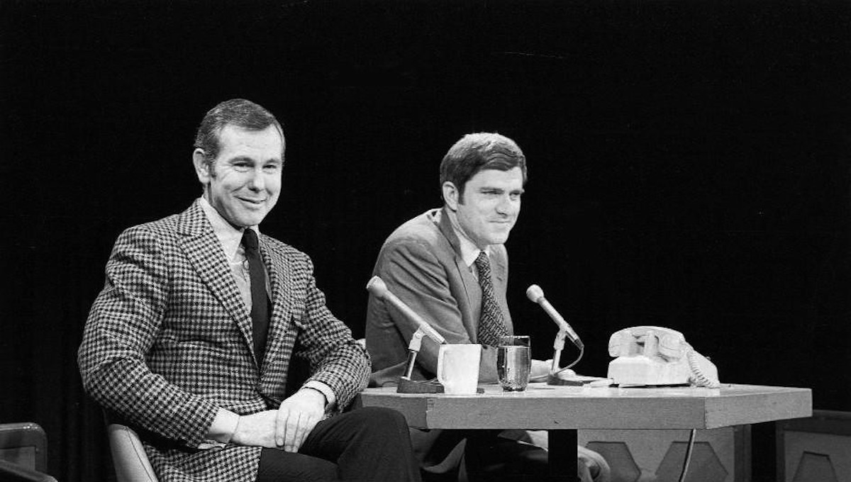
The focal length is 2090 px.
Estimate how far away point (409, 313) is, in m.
4.770
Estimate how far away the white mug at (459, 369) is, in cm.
435.2
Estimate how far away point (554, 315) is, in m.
5.250
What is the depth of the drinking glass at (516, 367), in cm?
459.0
